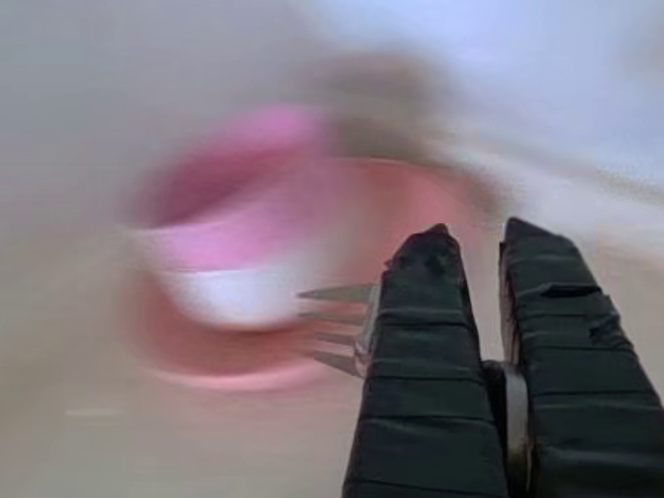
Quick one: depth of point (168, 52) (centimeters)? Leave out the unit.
60
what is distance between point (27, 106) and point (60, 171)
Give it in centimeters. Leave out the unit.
4
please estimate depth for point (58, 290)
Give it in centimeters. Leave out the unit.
59
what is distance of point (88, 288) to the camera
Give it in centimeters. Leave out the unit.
60
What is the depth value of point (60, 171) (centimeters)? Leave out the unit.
58
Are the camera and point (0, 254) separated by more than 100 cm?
no
